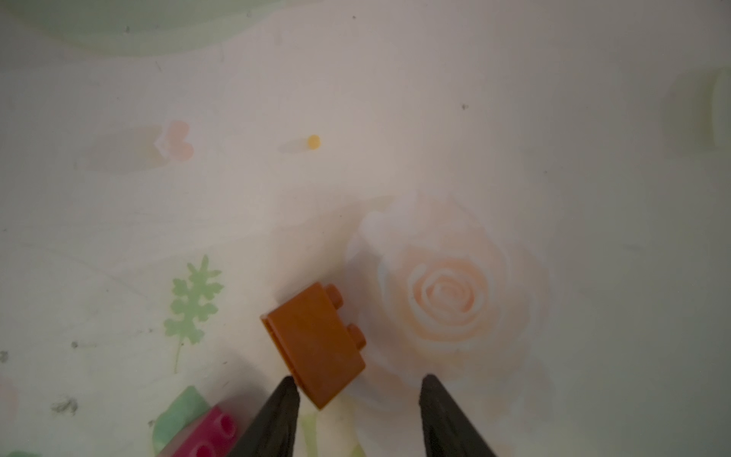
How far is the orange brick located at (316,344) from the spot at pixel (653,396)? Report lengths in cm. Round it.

Close to 16 centimeters.

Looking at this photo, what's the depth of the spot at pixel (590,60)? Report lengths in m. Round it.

Approximately 0.12 meters.

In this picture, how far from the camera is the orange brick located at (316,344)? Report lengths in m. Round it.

Depth: 0.10 meters.

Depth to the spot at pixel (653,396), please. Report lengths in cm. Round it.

The depth is 12 centimeters.

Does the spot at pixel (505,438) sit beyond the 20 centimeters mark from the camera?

No

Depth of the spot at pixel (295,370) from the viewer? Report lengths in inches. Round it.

4 inches, roughly.

